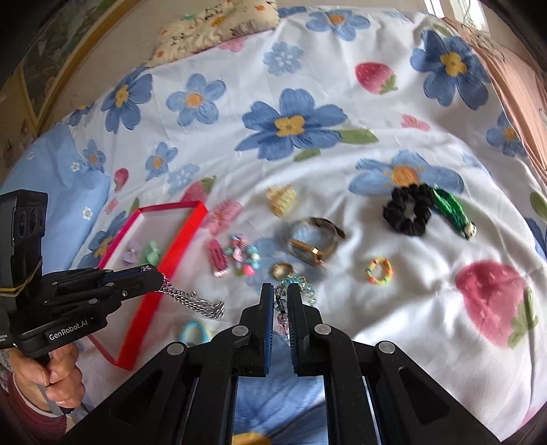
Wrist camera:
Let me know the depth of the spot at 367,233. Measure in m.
Roughly 0.224 meters.
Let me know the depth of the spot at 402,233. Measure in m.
Roughly 0.203 meters.
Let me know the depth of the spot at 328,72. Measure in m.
Roughly 0.421 meters.
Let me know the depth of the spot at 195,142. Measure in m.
Roughly 0.548 meters.
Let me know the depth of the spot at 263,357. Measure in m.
Roughly 0.066 meters.
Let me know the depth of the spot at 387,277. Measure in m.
Roughly 0.179 meters.
